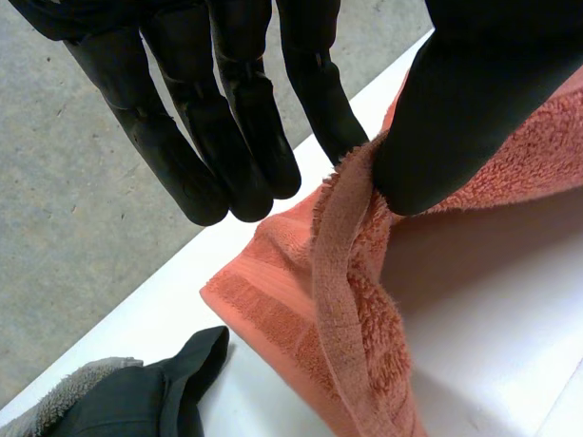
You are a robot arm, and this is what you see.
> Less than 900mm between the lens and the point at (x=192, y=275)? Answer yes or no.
yes
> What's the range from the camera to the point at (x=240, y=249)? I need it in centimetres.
around 47.7cm
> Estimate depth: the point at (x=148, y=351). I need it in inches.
around 15.9in
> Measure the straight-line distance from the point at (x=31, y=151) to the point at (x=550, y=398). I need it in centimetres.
around 60.1cm
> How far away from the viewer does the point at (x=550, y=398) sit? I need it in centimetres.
around 15.3cm
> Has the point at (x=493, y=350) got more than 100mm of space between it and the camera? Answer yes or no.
yes
